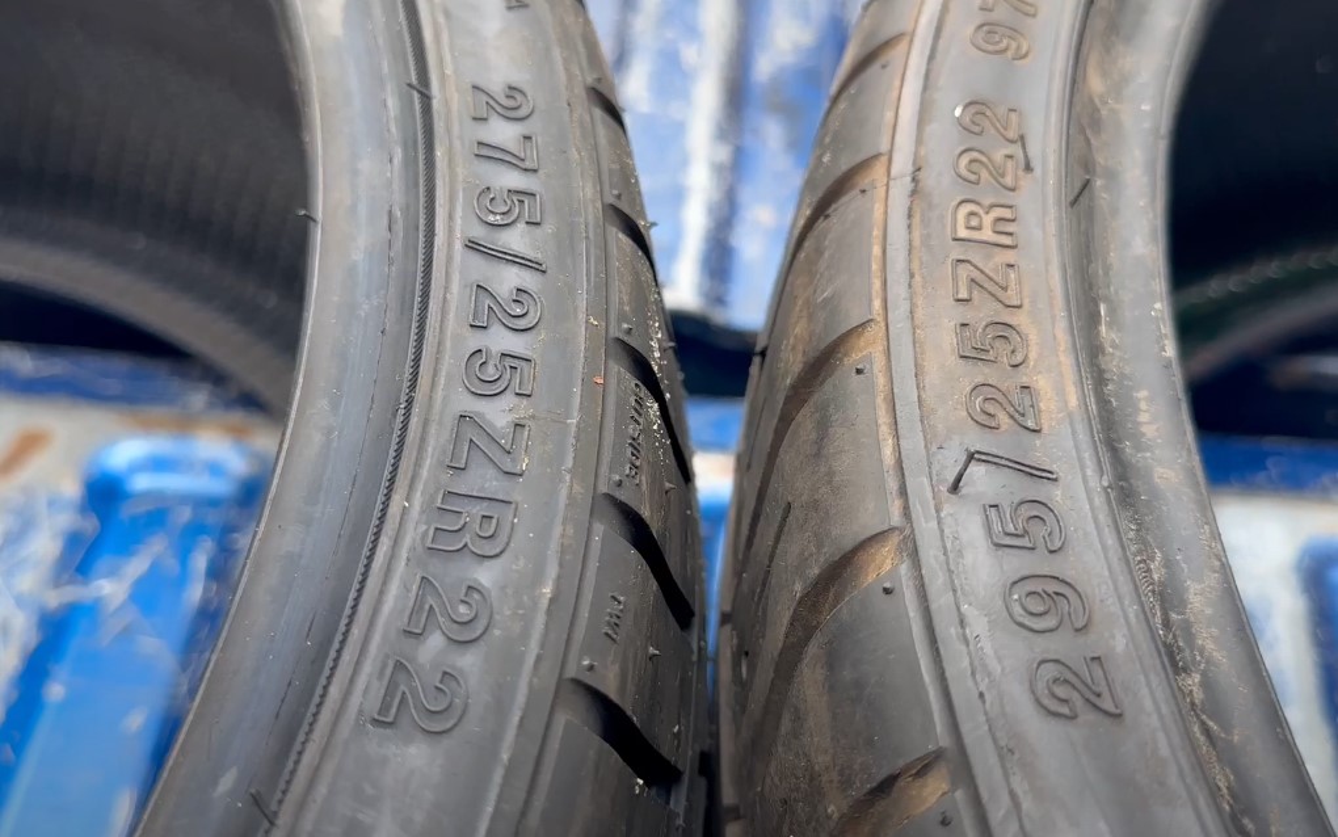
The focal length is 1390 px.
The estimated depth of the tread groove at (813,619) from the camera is 11.4 inches.
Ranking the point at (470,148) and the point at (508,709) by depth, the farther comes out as the point at (470,148).
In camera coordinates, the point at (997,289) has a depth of 11.9 inches.
